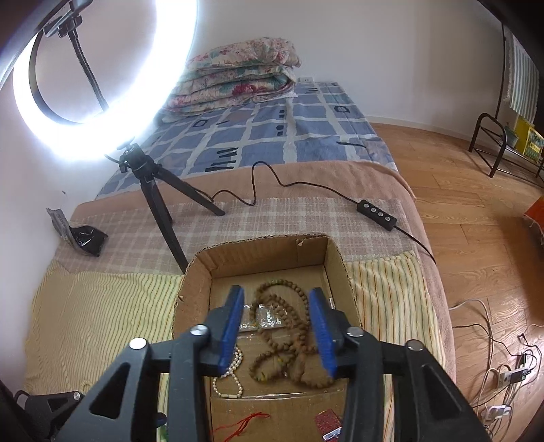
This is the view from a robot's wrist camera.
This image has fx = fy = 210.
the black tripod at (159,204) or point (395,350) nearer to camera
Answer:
Point (395,350).
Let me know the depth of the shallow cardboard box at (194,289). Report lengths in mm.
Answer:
231 millimeters.
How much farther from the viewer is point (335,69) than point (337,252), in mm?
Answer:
787 millimeters.
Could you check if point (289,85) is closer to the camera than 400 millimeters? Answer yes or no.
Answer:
No.
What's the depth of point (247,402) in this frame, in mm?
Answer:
174 millimeters.
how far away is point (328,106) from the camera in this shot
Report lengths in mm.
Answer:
714 millimeters.
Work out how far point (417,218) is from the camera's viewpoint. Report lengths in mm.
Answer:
314 millimeters.
